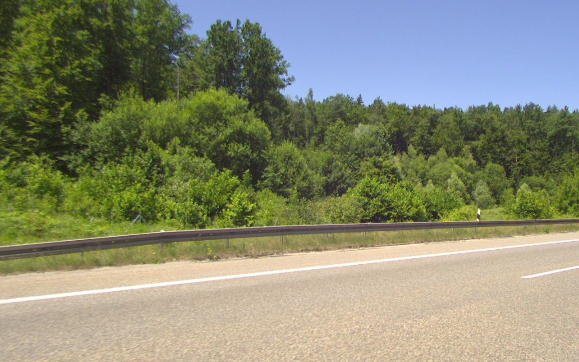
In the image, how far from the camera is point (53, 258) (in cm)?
1085

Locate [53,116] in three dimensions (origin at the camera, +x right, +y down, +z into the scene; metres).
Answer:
(-20.07, -5.22, 40.90)

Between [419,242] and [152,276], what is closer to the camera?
[152,276]

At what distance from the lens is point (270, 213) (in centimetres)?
3148

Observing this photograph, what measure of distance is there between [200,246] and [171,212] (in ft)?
49.9

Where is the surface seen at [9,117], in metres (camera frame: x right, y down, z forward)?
(-23.45, -5.06, 40.53)

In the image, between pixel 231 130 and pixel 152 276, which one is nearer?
pixel 152 276

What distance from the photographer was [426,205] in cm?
3747

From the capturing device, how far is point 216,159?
4286cm

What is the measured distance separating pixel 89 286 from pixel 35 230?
7338mm

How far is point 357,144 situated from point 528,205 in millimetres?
27557

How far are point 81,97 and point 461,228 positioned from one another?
1511 inches

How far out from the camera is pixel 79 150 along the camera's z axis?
41242mm

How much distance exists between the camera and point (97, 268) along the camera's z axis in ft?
35.9

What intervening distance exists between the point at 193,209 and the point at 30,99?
2290 centimetres

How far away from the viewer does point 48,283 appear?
8.91 meters

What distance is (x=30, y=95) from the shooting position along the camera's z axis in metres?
40.2

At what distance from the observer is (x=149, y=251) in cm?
1222

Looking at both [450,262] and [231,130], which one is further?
[231,130]

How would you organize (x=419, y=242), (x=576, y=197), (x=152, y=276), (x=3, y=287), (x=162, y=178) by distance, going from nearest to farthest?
(x=3, y=287)
(x=152, y=276)
(x=419, y=242)
(x=162, y=178)
(x=576, y=197)

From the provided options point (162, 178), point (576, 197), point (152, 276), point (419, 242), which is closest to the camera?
point (152, 276)

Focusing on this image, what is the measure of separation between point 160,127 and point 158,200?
562 inches

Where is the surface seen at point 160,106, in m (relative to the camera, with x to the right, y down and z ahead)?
(-11.54, -6.40, 42.10)
